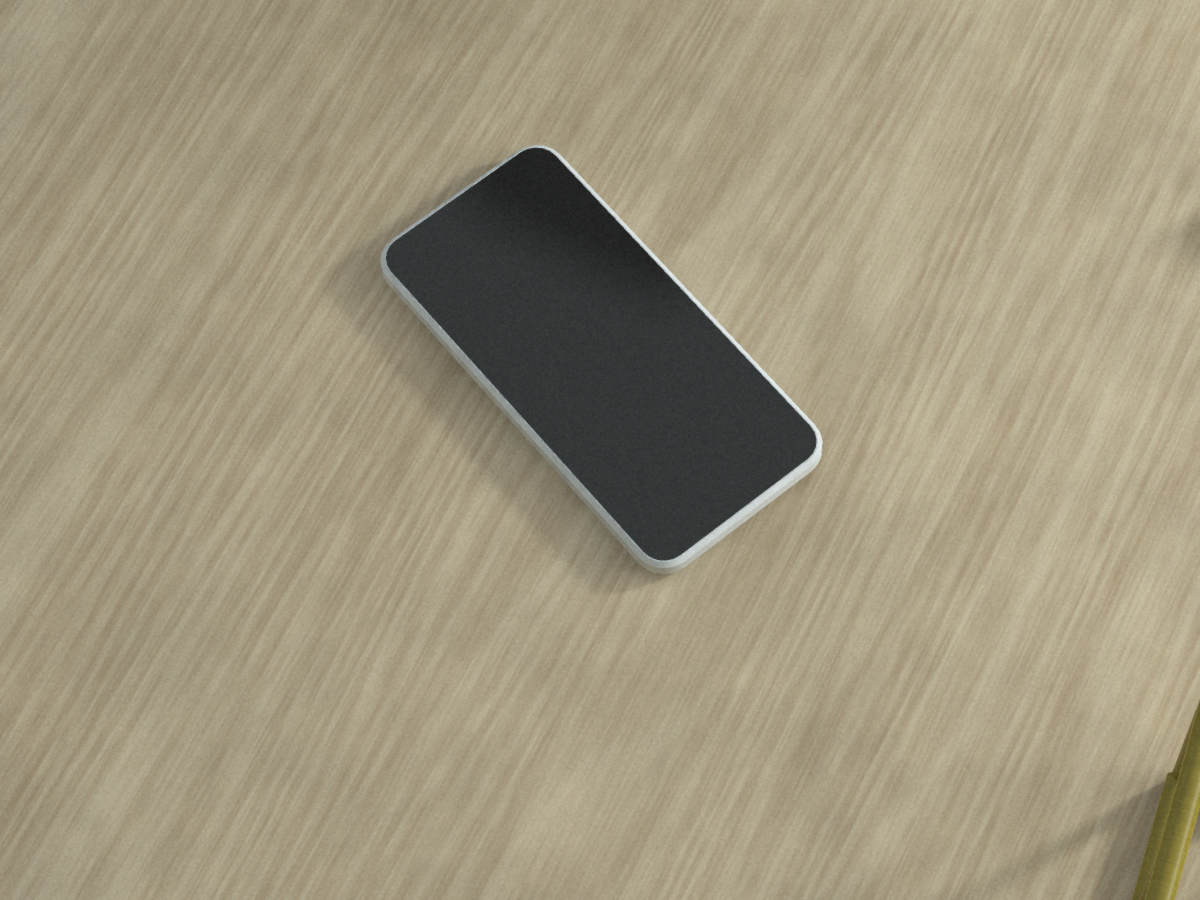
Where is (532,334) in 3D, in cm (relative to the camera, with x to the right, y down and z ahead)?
(-2.3, -3.9, 113.4)

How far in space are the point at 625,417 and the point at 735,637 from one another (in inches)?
3.31

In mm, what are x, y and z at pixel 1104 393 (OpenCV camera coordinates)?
(169, -19, 1129)

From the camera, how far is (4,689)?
109.1cm

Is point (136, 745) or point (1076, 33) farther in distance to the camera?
point (1076, 33)

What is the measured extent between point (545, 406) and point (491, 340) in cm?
3.1

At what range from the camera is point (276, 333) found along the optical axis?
1145mm

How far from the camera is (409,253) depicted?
3.767 ft

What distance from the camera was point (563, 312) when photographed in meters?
1.14

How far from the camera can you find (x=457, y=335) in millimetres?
1134

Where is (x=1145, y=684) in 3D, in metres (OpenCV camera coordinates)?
(0.175, 0.075, 1.083)

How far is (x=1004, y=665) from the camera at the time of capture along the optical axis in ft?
3.57

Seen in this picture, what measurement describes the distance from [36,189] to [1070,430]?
366mm

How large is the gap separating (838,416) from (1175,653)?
0.14m

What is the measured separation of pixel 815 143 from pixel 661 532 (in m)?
0.16

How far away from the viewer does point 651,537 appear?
1.10m

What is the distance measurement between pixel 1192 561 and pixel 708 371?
17.1 centimetres

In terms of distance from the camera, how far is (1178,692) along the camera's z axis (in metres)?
1.08

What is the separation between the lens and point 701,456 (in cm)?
111.3

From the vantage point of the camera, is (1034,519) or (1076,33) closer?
(1034,519)
